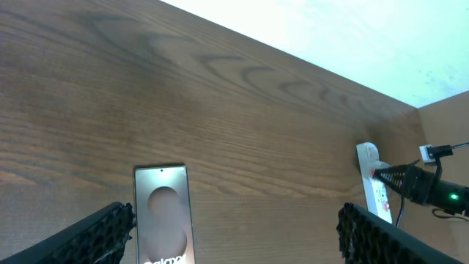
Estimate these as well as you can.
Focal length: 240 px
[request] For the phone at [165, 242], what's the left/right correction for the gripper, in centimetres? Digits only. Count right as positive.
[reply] -9.8
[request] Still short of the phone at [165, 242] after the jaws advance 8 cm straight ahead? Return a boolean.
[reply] true
